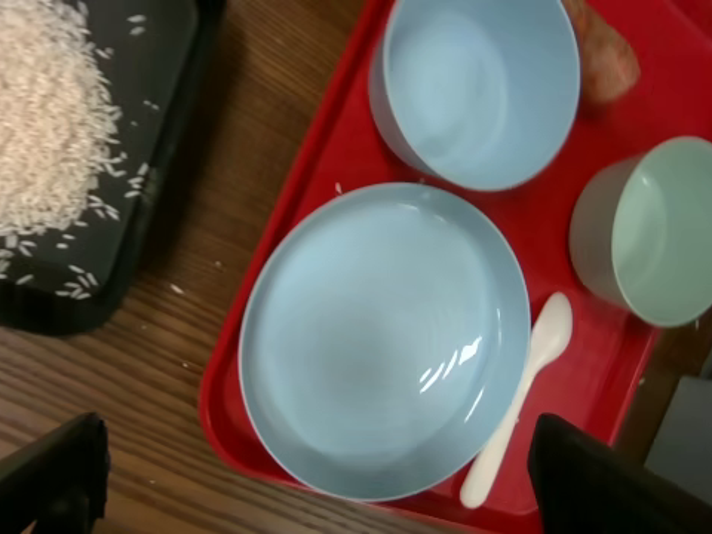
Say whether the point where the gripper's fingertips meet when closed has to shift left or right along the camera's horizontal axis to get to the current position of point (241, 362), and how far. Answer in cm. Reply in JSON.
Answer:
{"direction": "left", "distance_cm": 5.1}

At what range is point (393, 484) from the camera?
0.291m

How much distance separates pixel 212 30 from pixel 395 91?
0.350 feet

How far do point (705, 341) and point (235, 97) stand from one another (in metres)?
0.419

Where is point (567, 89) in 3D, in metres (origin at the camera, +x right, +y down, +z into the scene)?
(0.117, -0.099, 0.275)

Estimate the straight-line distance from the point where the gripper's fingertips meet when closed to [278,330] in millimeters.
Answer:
177

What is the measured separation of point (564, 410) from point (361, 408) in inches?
6.41

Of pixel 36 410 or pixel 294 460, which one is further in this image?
pixel 294 460

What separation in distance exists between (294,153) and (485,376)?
18.7cm

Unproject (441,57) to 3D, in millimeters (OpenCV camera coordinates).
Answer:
(50, -125, 289)

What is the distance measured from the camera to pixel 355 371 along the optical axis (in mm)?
291

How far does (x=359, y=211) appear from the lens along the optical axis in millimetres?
274

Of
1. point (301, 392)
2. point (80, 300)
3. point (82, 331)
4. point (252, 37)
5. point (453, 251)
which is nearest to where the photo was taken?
point (82, 331)

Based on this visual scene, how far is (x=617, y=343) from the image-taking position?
37.4 cm

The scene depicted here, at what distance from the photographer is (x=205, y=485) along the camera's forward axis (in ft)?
0.876

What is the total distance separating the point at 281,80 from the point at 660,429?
398mm

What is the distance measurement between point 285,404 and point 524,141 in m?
0.207

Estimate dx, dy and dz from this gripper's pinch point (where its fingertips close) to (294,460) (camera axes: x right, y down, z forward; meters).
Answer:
(-0.027, 0.074, 0.172)

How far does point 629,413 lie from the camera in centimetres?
39.0

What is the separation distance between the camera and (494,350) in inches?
12.60

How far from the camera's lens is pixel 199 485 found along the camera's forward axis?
266mm

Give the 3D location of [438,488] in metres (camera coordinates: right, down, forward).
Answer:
(0.054, 0.147, 0.322)

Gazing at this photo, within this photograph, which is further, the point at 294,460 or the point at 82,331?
the point at 294,460

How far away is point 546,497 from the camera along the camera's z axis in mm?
91

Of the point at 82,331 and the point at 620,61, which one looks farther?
the point at 620,61

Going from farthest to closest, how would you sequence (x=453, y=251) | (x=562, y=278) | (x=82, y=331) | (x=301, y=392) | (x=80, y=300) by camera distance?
1. (x=562, y=278)
2. (x=453, y=251)
3. (x=301, y=392)
4. (x=80, y=300)
5. (x=82, y=331)

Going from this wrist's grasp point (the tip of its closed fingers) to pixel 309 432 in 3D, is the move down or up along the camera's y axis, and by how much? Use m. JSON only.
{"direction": "down", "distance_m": 0.064}
